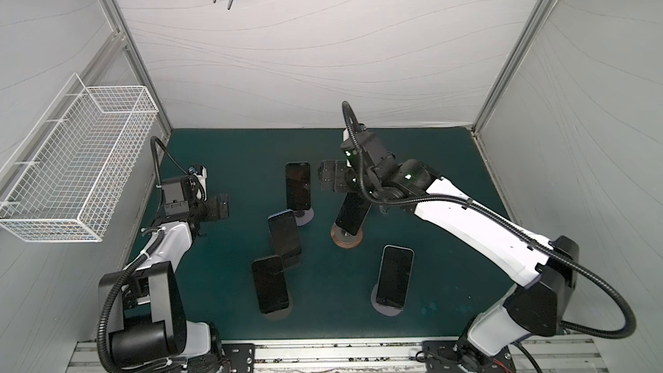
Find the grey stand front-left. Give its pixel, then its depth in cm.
(277, 316), 80.7 cm
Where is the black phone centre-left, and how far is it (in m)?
(283, 230), 0.822 m
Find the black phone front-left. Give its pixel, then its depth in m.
(268, 274), 0.750 m
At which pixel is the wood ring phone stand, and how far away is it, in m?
(343, 239), 0.950 m
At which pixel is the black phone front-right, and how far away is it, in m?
(391, 283), 0.792 m
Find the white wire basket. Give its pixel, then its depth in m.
(71, 175), 0.704 m
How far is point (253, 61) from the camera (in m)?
1.062
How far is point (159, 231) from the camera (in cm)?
57.7
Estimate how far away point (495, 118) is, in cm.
120.4
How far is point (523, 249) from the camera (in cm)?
45.0
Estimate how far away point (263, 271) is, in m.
0.737
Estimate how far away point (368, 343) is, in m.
0.785
